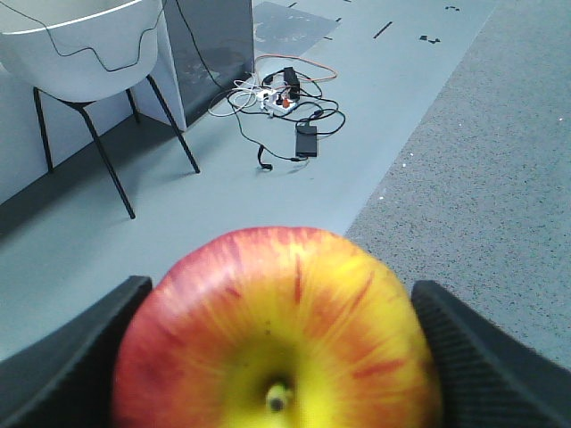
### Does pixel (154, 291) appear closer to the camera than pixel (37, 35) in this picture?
Yes

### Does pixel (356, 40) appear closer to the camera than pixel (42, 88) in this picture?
No

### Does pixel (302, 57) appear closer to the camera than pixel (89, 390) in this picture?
No

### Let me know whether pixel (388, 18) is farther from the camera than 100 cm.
Yes

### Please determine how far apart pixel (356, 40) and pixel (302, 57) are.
41 cm

